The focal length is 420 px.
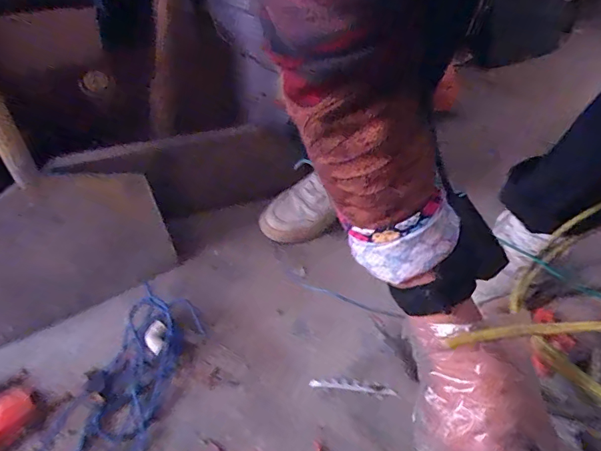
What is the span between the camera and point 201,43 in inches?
21.65

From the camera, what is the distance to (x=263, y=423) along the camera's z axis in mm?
464

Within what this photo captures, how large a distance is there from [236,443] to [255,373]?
0.253ft

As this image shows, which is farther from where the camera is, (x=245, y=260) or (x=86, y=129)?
(x=245, y=260)

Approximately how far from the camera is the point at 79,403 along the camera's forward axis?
0.451m

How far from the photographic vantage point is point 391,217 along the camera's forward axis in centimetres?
28.4

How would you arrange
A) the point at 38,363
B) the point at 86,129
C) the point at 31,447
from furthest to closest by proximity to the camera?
the point at 86,129
the point at 38,363
the point at 31,447

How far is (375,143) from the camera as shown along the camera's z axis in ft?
0.863

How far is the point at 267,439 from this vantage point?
0.454 meters

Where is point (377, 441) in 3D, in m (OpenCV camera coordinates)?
(0.083, 0.235, 0.463)

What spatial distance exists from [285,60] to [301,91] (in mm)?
19

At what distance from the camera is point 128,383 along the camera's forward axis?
470mm

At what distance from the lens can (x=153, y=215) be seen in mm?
553

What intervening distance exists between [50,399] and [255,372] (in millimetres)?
229

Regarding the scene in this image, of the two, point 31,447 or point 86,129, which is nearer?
point 31,447

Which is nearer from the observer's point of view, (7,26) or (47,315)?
(7,26)

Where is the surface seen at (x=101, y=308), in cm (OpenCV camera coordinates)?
(-25.9, 10.8, 53.3)

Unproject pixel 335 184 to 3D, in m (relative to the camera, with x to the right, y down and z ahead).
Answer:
(0.023, -0.028, 0.285)

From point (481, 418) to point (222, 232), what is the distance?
0.421 meters

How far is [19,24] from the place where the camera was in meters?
0.453

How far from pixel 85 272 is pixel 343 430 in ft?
1.214

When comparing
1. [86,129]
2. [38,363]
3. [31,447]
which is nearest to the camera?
[31,447]

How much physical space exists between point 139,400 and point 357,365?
0.842ft
